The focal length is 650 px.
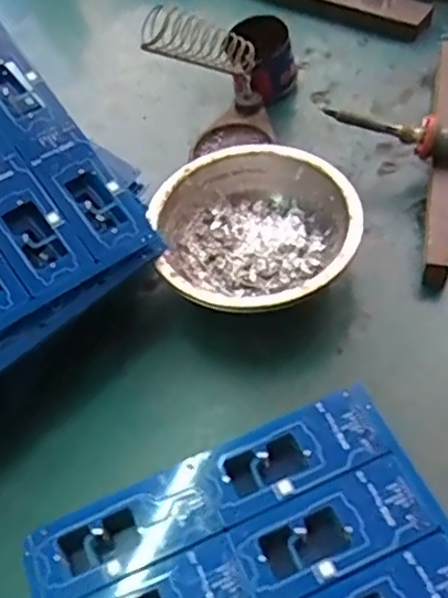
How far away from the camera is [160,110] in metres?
0.558

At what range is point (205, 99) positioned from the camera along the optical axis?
0.545 meters

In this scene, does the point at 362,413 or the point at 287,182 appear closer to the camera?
the point at 362,413

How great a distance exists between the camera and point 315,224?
1.400 ft

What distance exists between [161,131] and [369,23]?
0.652 feet

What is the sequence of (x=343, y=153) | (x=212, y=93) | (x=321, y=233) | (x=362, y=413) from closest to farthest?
1. (x=362, y=413)
2. (x=321, y=233)
3. (x=343, y=153)
4. (x=212, y=93)

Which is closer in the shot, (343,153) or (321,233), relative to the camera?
(321,233)

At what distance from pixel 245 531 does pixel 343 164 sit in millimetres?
273

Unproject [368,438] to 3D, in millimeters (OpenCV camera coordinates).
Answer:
(73, 71, 338)

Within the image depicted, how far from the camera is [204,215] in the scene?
443 millimetres

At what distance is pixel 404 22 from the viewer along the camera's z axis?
536 millimetres

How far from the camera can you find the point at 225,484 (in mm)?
337

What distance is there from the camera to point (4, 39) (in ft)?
1.299

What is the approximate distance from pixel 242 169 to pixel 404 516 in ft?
0.785

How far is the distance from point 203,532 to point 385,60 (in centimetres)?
39.6

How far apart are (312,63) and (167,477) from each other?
1.199ft

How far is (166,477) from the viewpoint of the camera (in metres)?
0.341

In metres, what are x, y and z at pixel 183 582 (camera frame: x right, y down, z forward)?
(-0.019, 0.131, 0.310)

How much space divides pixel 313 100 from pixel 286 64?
0.037m

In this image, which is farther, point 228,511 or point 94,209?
point 94,209

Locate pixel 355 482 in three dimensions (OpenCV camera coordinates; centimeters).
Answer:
(6.4, 8.9, 32.7)

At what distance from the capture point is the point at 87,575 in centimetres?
31.5

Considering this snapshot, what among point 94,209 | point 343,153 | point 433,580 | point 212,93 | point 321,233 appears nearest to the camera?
point 433,580
